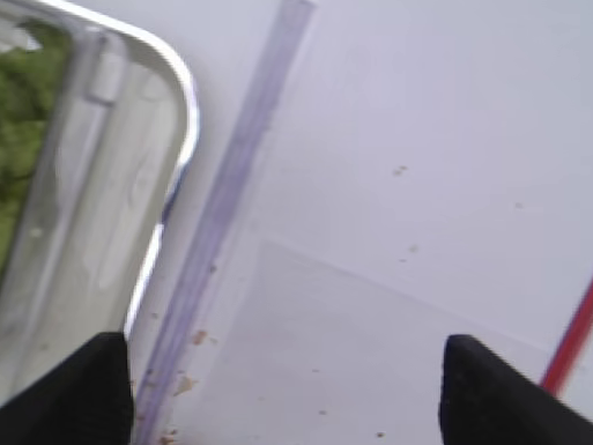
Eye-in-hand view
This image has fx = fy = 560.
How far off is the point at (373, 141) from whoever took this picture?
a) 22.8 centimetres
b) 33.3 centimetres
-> a
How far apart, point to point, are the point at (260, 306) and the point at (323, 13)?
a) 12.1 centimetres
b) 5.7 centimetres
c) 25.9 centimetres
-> a
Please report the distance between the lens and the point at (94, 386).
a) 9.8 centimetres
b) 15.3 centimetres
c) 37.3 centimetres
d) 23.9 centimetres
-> a
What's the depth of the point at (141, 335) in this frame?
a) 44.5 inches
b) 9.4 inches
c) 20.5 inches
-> b
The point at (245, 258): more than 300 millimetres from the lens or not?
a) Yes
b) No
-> b
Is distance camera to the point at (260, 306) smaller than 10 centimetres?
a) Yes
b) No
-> b
